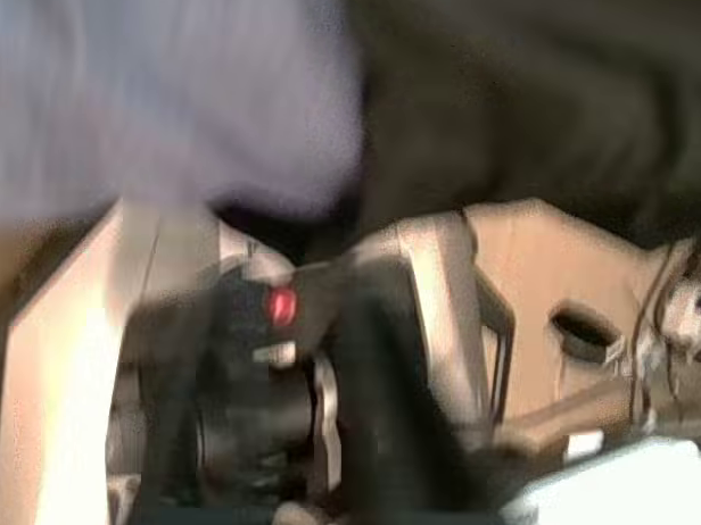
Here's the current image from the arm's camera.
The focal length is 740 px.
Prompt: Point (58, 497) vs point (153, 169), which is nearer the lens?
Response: Of point (58, 497) and point (153, 169), the camera is closer to point (153, 169).

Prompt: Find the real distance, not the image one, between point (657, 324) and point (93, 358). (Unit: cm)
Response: The direct distance between point (657, 324) and point (93, 358) works out to 95.8 centimeters.

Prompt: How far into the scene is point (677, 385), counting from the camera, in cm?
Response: In this image, the depth of point (677, 385) is roughly 124.2 centimeters.

